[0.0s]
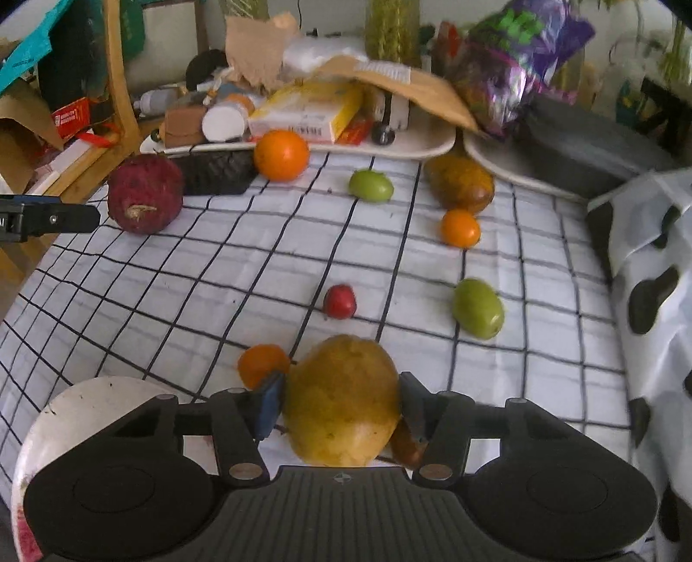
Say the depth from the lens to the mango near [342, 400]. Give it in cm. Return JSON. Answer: {"result_cm": 11.3}
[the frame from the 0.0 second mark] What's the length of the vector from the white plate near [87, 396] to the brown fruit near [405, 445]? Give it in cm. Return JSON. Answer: {"result_cm": 18.8}
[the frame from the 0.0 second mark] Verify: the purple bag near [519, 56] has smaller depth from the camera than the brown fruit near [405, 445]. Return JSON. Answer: {"result": false}
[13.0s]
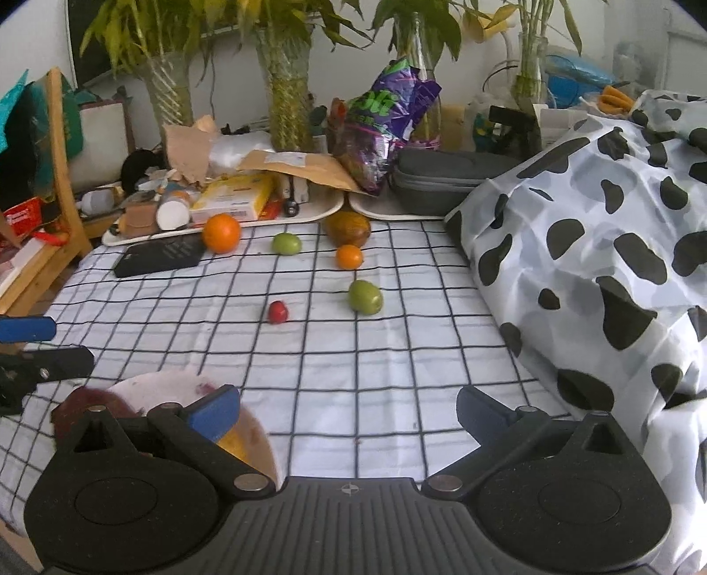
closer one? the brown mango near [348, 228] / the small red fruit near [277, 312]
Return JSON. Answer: {"result": "small red fruit"}
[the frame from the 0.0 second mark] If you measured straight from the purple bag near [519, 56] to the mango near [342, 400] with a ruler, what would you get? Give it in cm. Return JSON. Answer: {"result_cm": 35.1}
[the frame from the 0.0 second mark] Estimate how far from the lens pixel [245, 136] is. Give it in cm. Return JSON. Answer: {"result_cm": 32.8}
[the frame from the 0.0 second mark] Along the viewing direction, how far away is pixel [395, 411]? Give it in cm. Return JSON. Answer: {"result_cm": 11.8}
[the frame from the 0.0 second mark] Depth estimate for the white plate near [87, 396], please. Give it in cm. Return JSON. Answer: {"result_cm": 14.8}
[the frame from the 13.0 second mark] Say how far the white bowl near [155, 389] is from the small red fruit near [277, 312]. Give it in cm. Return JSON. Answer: {"result_cm": 13.3}
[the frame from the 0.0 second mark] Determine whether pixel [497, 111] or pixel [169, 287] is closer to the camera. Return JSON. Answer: {"result": "pixel [169, 287]"}
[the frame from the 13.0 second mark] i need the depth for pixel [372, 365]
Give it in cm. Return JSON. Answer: {"result_cm": 27.2}
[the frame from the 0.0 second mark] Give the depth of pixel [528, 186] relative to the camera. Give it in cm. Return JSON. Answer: {"result_cm": 25.6}
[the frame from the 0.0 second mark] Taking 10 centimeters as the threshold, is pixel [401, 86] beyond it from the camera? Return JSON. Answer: {"result": true}
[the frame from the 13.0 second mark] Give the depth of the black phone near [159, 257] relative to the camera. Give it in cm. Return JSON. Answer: {"result_cm": 40.4}
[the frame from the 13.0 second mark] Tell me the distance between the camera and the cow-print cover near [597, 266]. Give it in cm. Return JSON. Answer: {"result_cm": 25.1}
